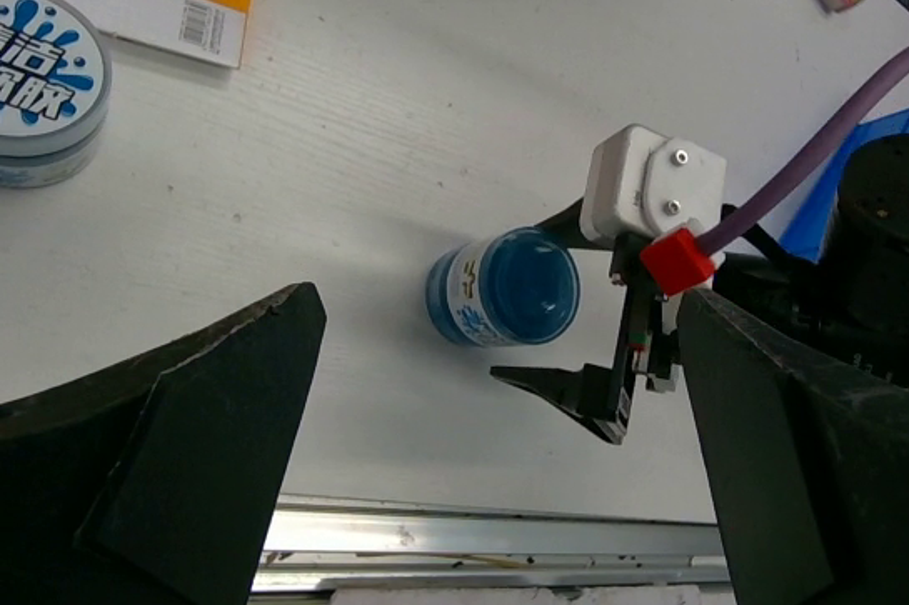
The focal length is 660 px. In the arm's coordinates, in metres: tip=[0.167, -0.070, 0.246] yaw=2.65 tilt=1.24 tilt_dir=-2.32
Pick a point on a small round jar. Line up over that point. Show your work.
Small round jar: at (54, 54)
Going straight down, the gripper lands at: (235, 356)
Offset right in the picture ≈ -0.096 m
Offset up in the picture ≈ 0.106 m
Picture right, in the arm's axes = (cos(yaw), sin(yaw)) = (cos(2.65), sin(2.65)) = (-0.882, 0.472)
Picture up, in the arm's axes = (-sin(yaw), cos(yaw)) = (-0.472, -0.882)
Move = offset right × picture right + offset up × picture up = -0.096 × (-0.882, 0.472) + 0.106 × (-0.472, -0.882) = (0.035, -0.139) m
Goal = tip + move = (0.167, -0.070) + (0.035, -0.139) = (0.202, -0.209) m
Length of the move = √(0.035² + (-0.139)²) = 0.143 m
Lined up before moving (within 0.02 m)? 0.143 ≥ 0.02, so no
